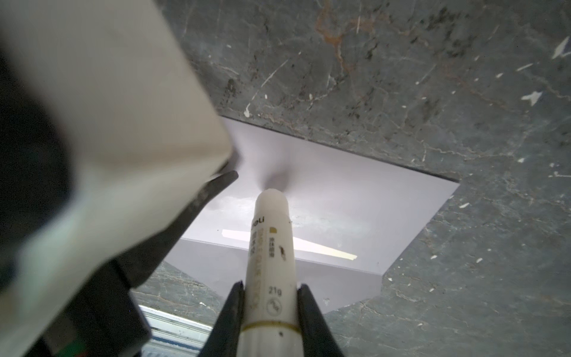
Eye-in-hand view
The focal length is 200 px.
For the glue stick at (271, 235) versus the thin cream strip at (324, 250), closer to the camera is the glue stick.
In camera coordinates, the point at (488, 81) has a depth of 120 millimeters.
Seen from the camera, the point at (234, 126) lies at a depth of 129 millimeters.
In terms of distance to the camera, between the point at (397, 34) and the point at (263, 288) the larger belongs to the point at (397, 34).
